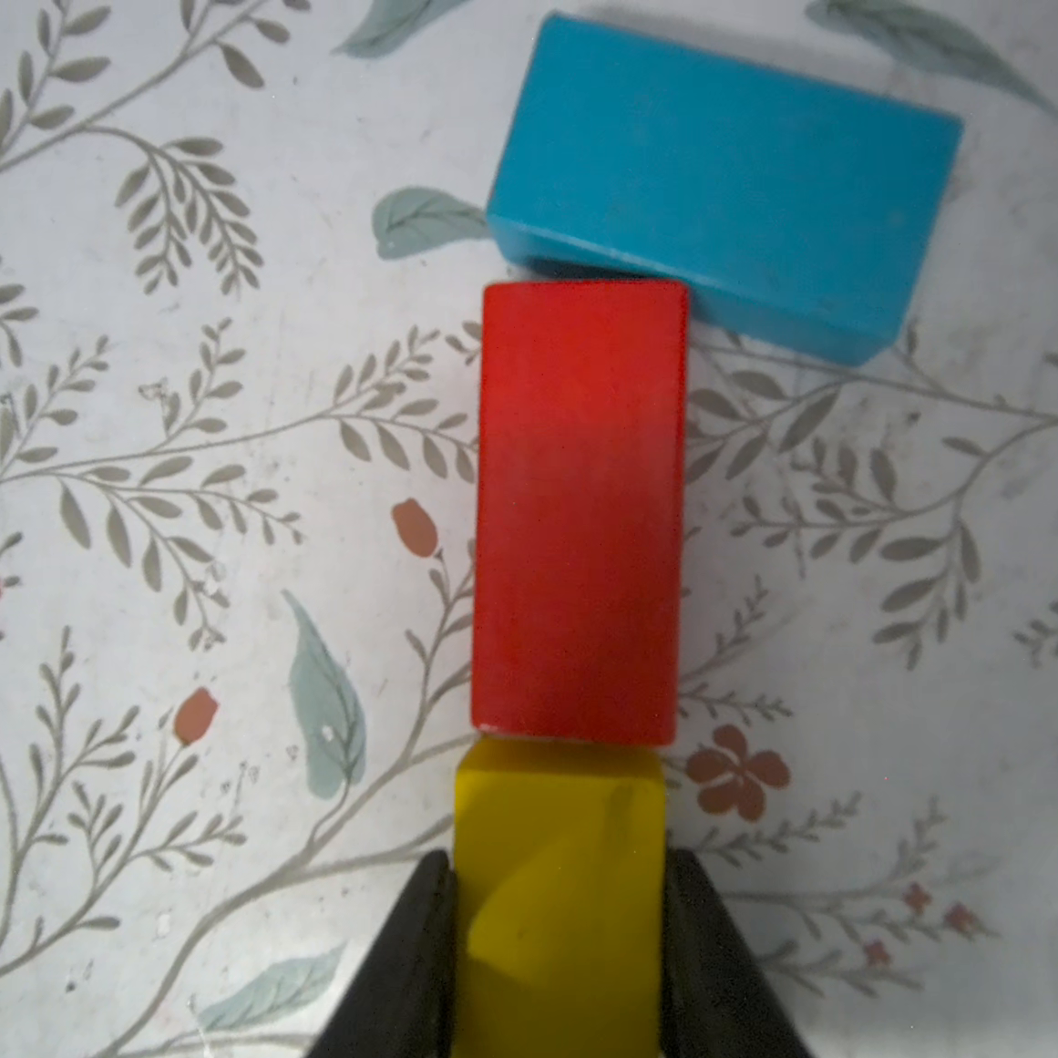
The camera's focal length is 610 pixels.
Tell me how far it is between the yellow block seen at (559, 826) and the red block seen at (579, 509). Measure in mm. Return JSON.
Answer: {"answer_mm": 40}
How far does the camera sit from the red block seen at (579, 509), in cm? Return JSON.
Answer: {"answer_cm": 8.7}
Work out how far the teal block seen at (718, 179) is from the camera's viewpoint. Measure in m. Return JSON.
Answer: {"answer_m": 0.085}
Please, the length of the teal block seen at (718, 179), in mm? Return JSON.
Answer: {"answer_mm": 60}
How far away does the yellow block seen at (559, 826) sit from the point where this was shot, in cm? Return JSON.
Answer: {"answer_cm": 8.2}
